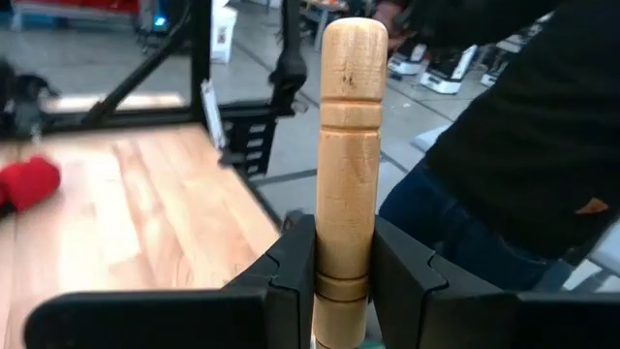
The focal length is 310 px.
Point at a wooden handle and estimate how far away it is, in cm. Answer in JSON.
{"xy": [356, 35], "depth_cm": 7.3}
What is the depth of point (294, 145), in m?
2.573
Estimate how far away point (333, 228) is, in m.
0.083
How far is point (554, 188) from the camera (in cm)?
50.7
